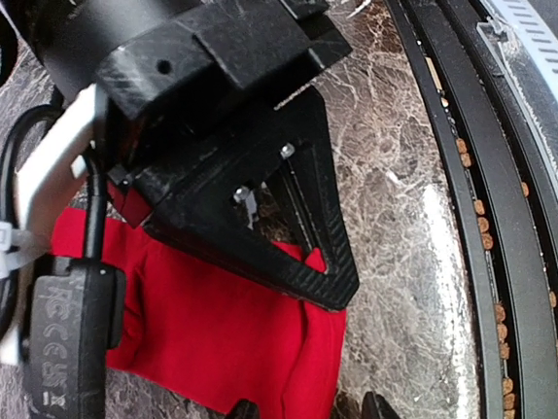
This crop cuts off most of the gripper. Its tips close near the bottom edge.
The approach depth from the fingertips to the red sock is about 1.9 inches.
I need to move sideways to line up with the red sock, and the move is 1.7 inches to the left.
